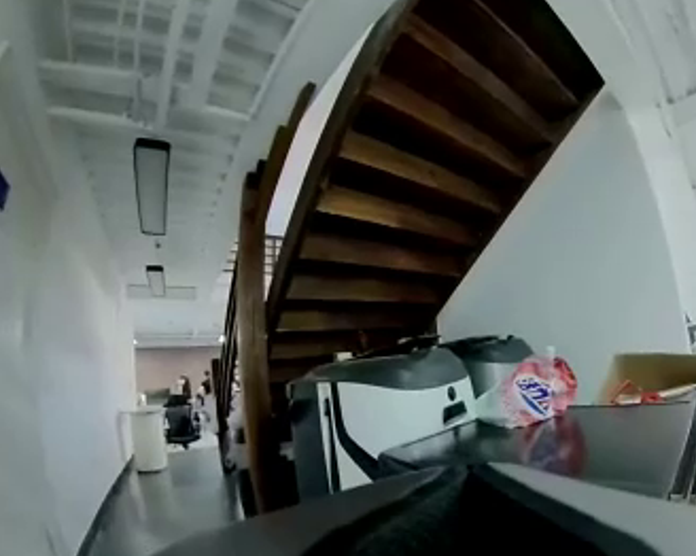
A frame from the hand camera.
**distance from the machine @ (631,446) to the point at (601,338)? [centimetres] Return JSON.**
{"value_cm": 136.8}

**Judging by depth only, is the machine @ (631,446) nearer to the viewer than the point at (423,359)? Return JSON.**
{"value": true}

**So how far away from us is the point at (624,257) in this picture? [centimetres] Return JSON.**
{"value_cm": 129.2}

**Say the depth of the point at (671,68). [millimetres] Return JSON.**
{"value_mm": 1146}

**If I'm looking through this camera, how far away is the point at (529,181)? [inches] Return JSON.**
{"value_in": 69.0}

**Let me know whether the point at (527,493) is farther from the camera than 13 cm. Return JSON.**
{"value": false}

